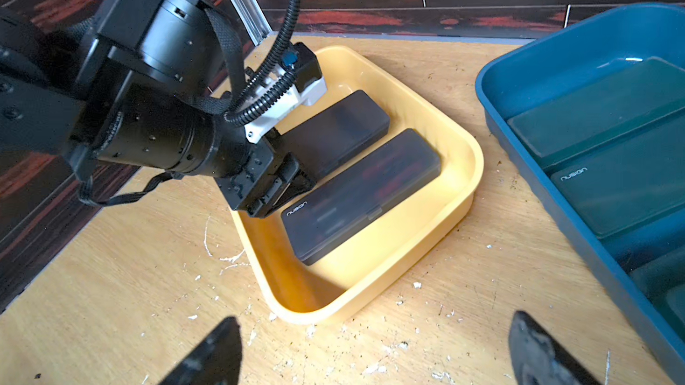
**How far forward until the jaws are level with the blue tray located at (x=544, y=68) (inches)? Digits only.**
13.4

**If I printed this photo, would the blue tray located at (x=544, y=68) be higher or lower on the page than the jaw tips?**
higher

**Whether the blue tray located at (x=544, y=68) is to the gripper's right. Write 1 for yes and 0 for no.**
1

